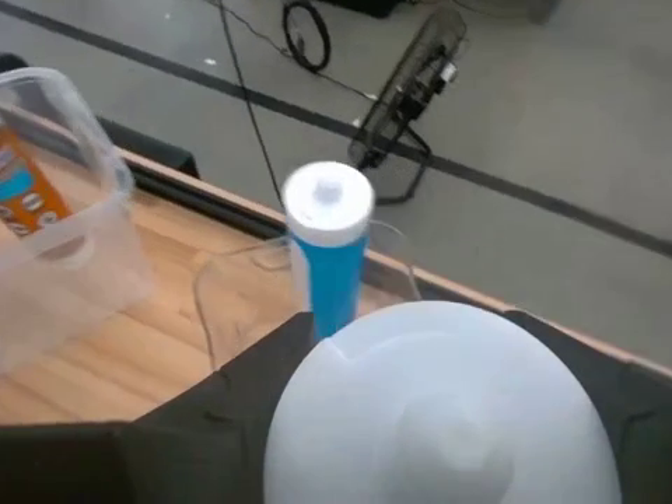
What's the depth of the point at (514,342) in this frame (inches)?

2.9 inches.

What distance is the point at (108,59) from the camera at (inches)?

It's 78.6 inches away.

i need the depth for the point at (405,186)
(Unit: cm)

About 164.6 centimetres from the camera.

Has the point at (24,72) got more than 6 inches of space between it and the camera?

Yes.

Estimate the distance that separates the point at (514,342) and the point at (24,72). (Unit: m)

The distance is about 0.468 metres.

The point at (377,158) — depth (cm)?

136.7 centimetres, roughly.

